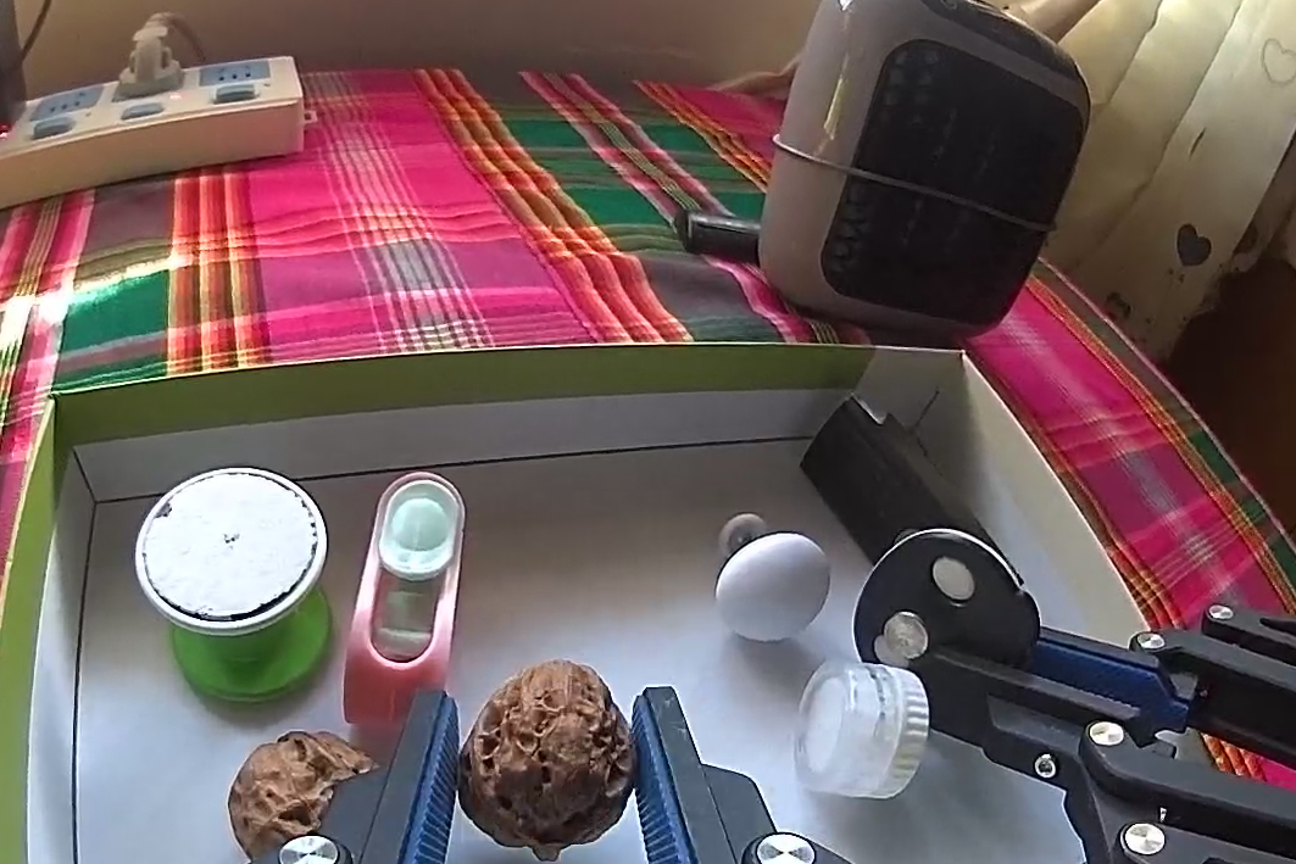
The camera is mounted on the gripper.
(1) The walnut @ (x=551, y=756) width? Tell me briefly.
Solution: I'd say 2.5 cm.
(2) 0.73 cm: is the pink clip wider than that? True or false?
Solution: true
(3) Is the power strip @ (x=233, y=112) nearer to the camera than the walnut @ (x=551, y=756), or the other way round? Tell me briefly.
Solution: Should be the walnut.
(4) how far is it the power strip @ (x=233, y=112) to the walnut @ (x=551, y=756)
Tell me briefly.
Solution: 28.4 cm
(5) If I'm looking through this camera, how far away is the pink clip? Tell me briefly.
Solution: 13.1 cm, roughly.
